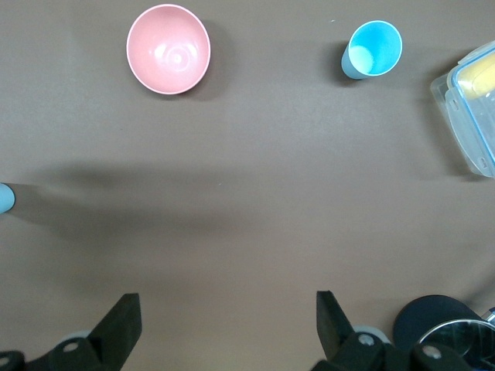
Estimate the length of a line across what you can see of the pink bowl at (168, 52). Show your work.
Actual size ≈ 13.3 cm
Edges: (127, 49), (209, 49)
Size in pixels = 209 - 127 = 82 px
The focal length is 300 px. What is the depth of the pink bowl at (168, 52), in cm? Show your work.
Depth = focal length · actual size / size in pixels = 300 · 13.3 / 82 = 48.7 cm
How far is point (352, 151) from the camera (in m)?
0.53
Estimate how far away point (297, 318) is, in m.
0.59
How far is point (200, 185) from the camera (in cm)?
55.4
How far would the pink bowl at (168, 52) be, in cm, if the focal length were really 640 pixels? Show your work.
Depth = focal length · actual size / size in pixels = 640 · 13.3 / 82 = 103.8 cm
